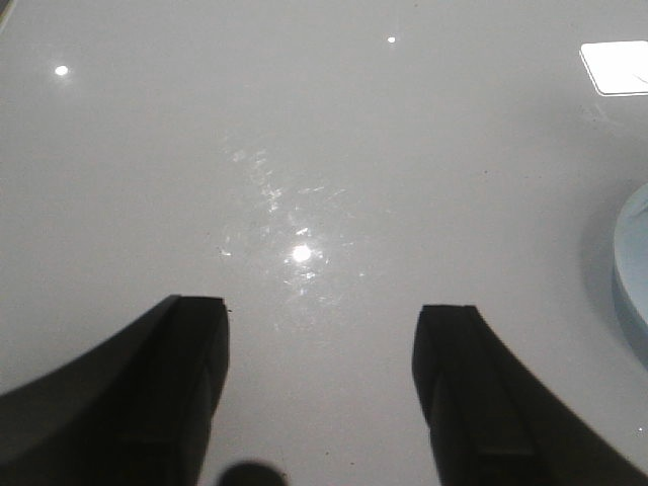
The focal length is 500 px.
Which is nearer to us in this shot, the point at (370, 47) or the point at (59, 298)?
point at (59, 298)
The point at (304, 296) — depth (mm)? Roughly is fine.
363
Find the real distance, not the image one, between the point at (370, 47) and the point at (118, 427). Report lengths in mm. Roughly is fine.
496
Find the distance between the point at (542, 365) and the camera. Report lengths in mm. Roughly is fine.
328
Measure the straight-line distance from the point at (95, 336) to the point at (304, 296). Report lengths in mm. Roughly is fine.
150
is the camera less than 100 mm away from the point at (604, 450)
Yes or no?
Yes
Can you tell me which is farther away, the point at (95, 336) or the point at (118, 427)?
point at (95, 336)
